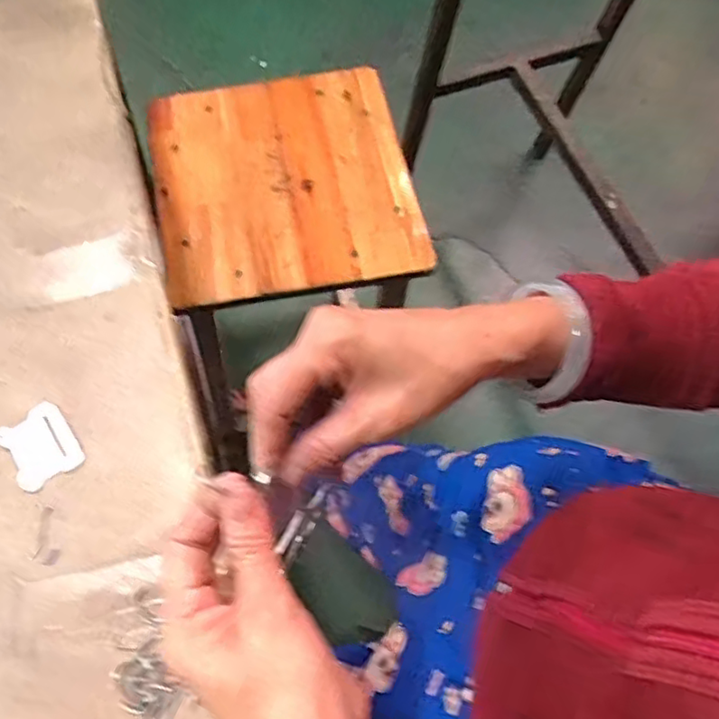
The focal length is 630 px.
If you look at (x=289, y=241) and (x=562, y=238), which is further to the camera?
(x=562, y=238)

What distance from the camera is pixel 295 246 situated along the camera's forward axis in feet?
2.244

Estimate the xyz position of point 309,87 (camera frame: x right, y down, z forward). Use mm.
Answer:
(-64, -333, 768)

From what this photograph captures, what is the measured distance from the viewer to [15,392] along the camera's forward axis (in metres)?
0.425

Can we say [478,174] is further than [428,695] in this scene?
Yes

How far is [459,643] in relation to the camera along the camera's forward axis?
0.477 m

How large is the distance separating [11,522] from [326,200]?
47.3 cm

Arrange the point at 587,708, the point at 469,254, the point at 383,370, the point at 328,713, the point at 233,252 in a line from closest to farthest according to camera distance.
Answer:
1. the point at 328,713
2. the point at 383,370
3. the point at 587,708
4. the point at 233,252
5. the point at 469,254

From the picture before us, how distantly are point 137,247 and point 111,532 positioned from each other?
0.219 metres

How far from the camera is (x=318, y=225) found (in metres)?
0.697

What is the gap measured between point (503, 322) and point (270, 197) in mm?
470

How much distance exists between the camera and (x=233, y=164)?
0.717 m

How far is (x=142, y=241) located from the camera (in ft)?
1.574

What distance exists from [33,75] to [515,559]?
1.850 ft

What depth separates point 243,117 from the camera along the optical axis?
0.733 meters

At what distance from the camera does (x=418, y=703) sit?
1.588 feet

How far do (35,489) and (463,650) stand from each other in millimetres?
327

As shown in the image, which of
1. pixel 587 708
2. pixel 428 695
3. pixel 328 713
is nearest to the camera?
pixel 328 713

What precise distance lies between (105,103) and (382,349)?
1.319 feet

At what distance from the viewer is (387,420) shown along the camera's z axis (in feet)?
0.922

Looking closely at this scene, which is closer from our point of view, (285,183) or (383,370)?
(383,370)

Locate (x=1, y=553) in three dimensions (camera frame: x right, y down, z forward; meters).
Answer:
(-0.239, 0.129, 0.386)

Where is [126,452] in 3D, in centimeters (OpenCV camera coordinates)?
(-16.5, 6.6, 42.2)
